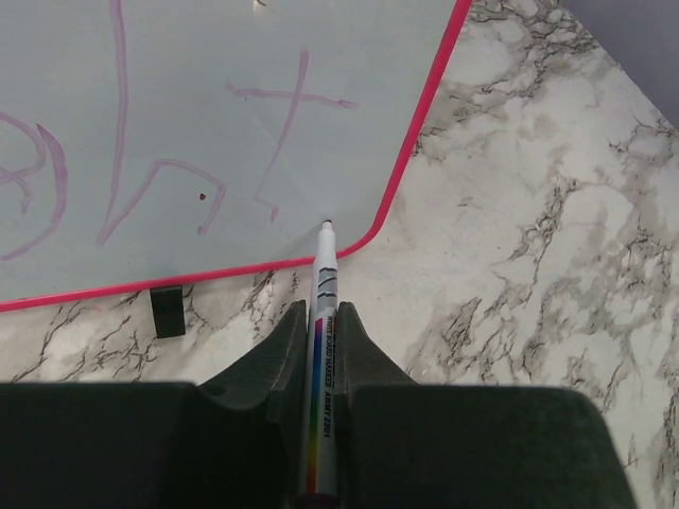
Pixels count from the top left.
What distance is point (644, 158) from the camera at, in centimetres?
I'd estimate 36.3 centimetres.
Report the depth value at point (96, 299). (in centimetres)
Roughly 19.9 centimetres.
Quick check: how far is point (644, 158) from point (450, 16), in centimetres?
The distance is about 32.6 centimetres.
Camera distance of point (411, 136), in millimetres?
Somewhere near 168 millimetres.
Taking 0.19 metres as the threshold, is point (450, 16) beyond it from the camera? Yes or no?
No.
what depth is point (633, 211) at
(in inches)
Roughly 13.4 inches from the viewpoint.
